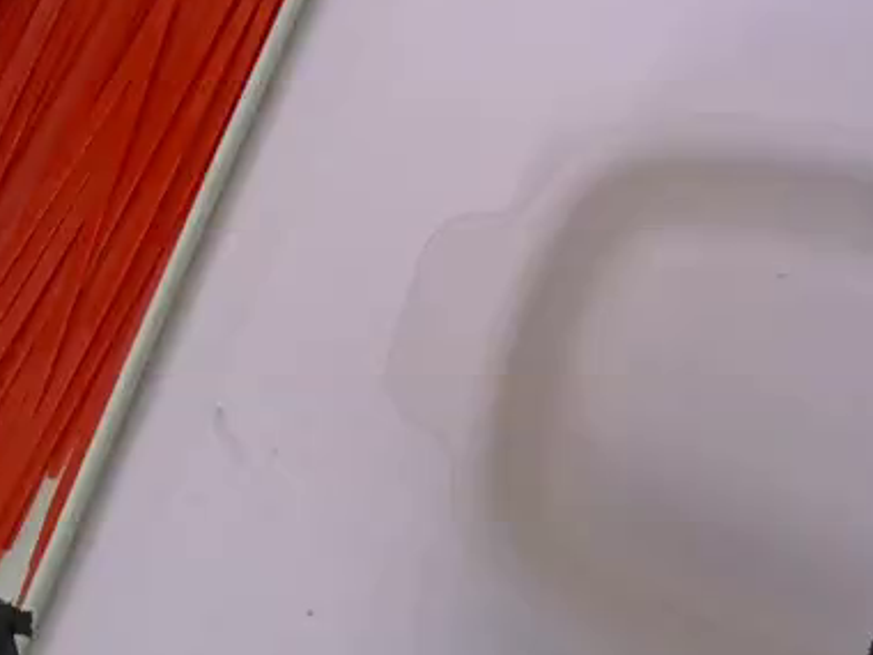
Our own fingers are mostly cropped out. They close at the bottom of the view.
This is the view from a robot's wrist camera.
How far does the hand have to reach forward to get level with the pale tray at (118, 394)? (in m)
0.171 metres.
What is the projected distance from the fingertips to the shallow translucent container at (812, 417) along the approach direction? (in m)
0.143 metres.
Relative to my fingertips, how far to the side is the pale tray at (118, 394)? (in m)
0.104 metres left.
